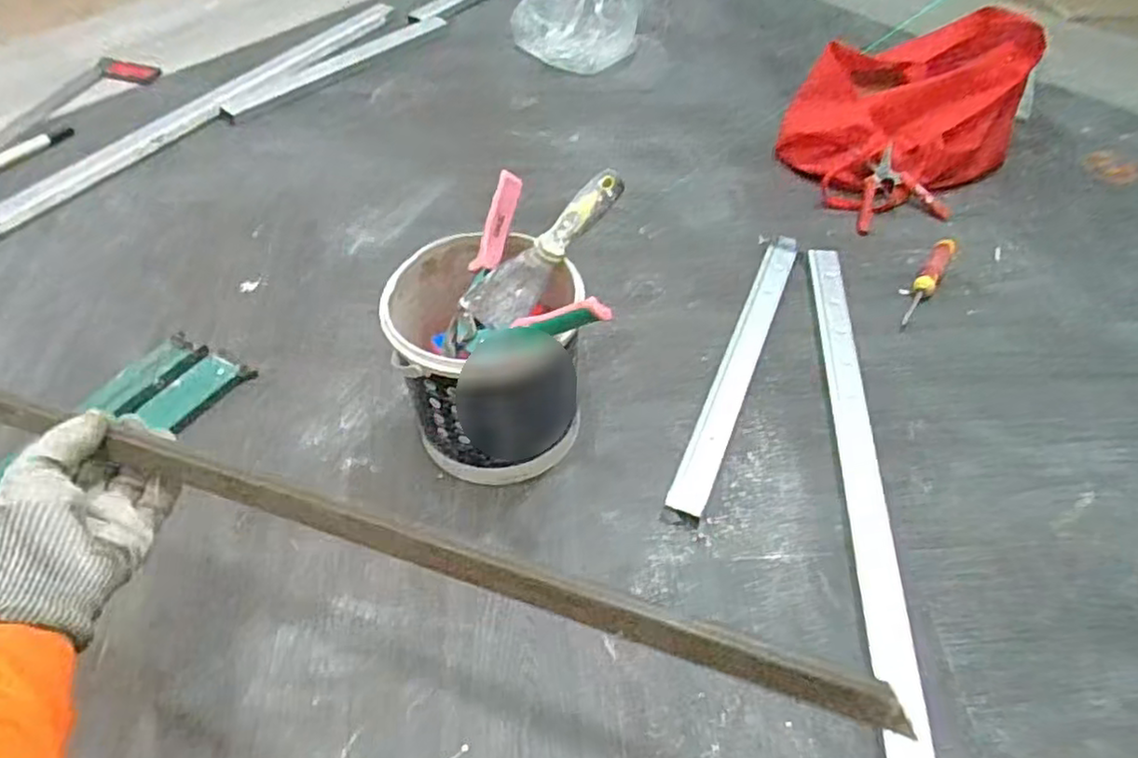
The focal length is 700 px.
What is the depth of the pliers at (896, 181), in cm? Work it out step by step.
Edge pixels: (858, 214), (950, 214)
Physical span across the line of sight ≈ 13.7 cm
Apparent span = 950 − 858 = 92 px
Depth = focal length × physical span / apparent span = 700 × 13.7 / 92 = 104.2 cm
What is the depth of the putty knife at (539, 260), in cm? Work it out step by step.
Edge pixels: (474, 323), (624, 187)
Physical span across the line of sight ≈ 19.3 cm
Apparent span = √((624 − 474)² + (323 − 187)²) = 202 px
Depth = focal length × physical span / apparent span = 700 × 19.3 / 202 = 66.9 cm
